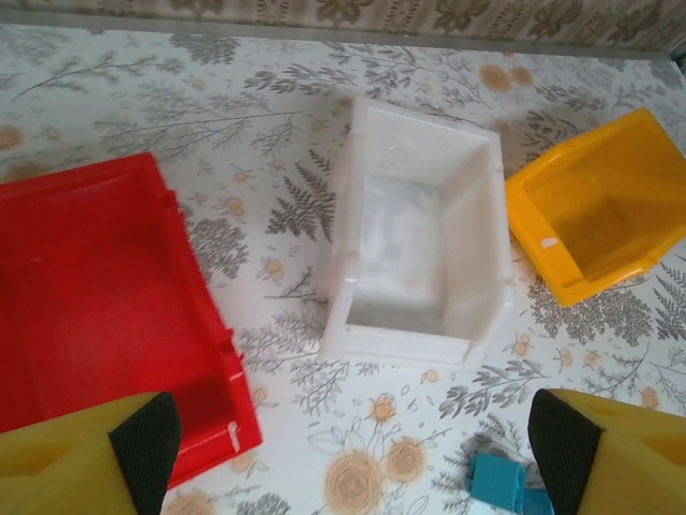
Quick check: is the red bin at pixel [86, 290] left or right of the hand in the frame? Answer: left
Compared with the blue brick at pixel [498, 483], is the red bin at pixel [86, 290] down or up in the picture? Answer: up
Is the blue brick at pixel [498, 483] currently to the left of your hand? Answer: No.
